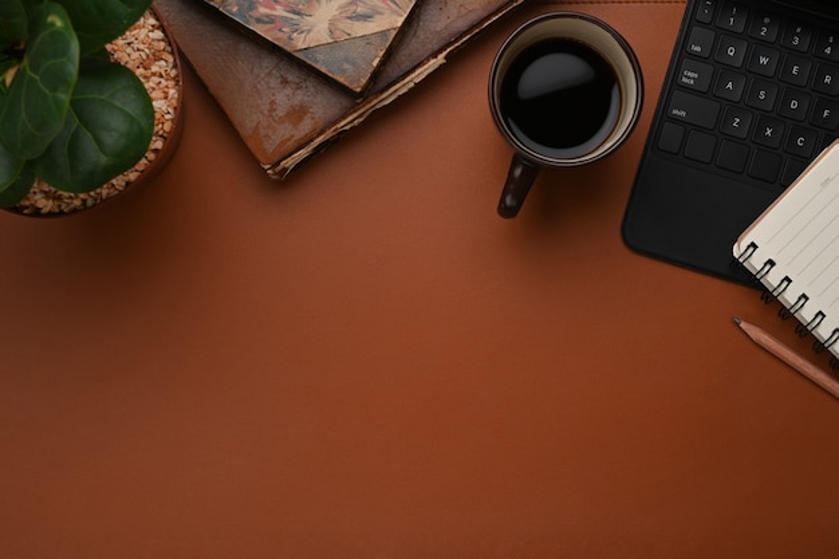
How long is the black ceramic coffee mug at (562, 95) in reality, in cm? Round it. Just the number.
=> 12
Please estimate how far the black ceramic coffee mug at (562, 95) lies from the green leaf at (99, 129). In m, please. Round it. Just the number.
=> 0.25
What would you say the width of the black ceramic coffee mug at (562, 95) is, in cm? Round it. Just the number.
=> 8
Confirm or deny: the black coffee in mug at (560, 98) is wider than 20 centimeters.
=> no
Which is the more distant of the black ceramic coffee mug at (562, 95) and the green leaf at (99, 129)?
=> black ceramic coffee mug
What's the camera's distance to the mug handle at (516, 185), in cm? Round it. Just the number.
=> 65
